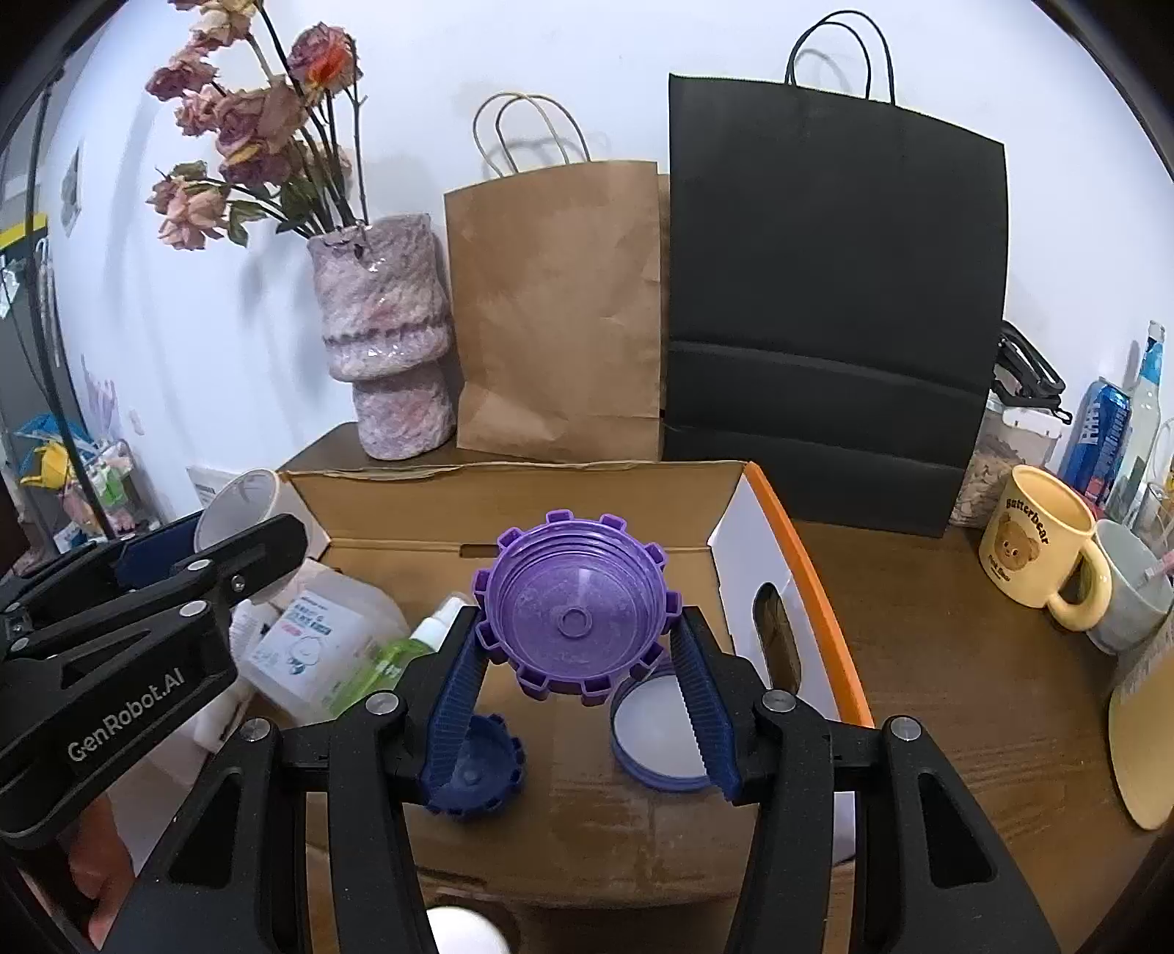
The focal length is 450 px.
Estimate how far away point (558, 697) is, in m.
0.21
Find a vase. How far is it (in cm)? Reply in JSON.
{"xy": [376, 279], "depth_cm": 32.5}
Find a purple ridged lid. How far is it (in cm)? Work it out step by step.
Pixel: (577, 604)
Edge pixels: (498, 556), (655, 660)
Apparent span = √((655 − 498)² + (660 − 556)²) = 188 px
Real span ≈ 4.9 cm
Depth = focal length × real span / apparent span = 450 × 4.9 / 188 = 11.7 cm
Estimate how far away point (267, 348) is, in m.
0.54
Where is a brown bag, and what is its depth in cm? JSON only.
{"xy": [552, 253], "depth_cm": 32.5}
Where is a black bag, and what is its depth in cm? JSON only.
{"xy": [837, 276], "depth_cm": 23.1}
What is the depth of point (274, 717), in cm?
18.5
